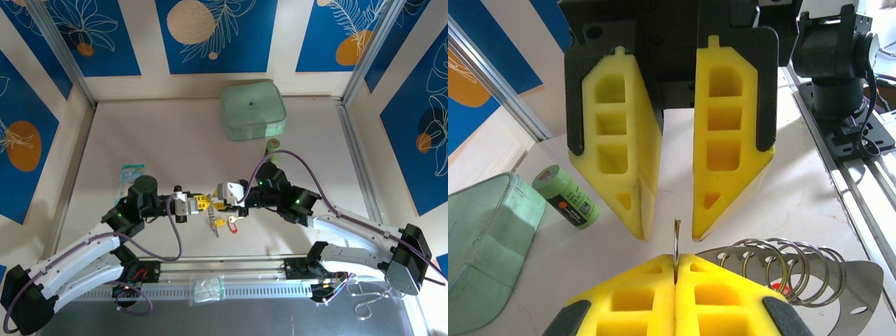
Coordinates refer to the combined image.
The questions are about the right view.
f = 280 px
1. From the tips of the fingers, how far is it to the green tube seen at (x=566, y=198)? Roughly is fine. Reply in plain English.
Something like 362 mm.
2. How far in the gripper's pointing direction does the pale green case seen at (x=483, y=231) lie beyond the fingertips? Roughly is fine. Reply in plain English.
Roughly 259 mm ahead of the tips.
3. How far left or right should I steer the arm to line up with the pale green case seen at (x=483, y=231)? Roughly is fine. Reply in plain English.
Roughly 290 mm to the left.
